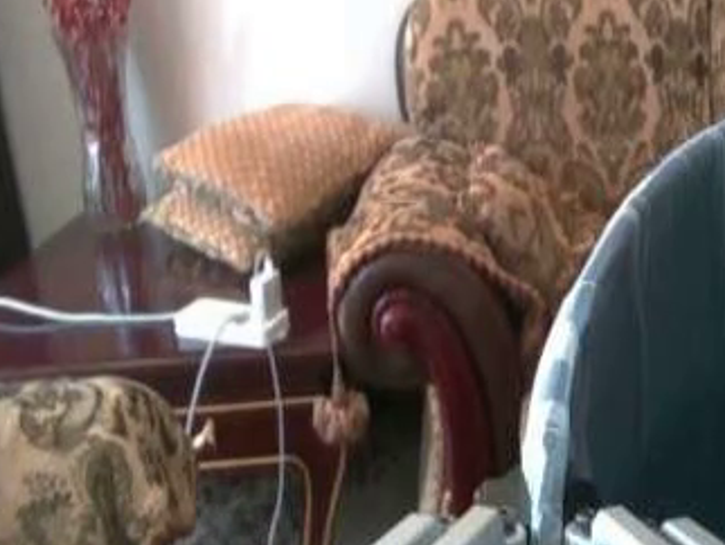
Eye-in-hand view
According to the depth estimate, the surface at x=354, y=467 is 1.52 m from the camera.
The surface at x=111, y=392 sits 0.91 m from the camera.
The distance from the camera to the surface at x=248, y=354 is 1.41 m.
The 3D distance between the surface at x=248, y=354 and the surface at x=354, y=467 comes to 0.29 m.
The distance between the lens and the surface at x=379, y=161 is 1.77 m.
